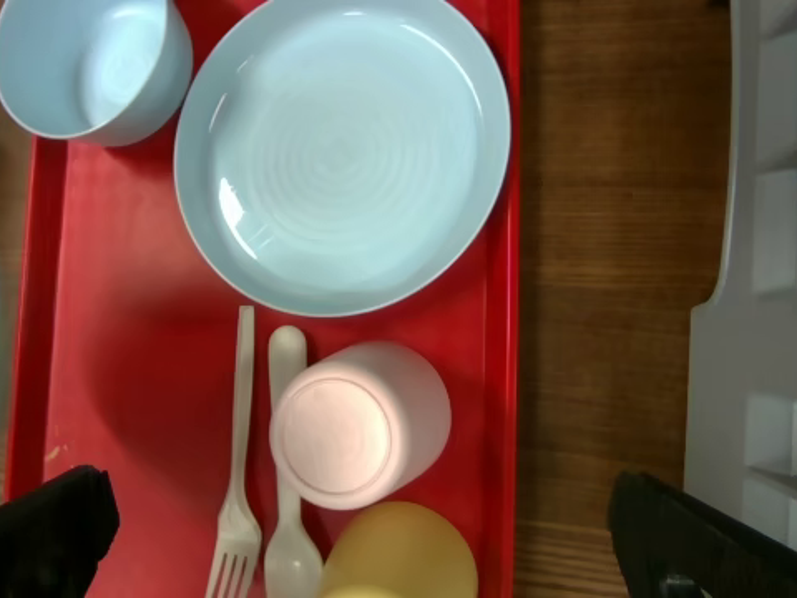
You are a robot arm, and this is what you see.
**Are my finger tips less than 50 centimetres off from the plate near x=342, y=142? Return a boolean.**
true

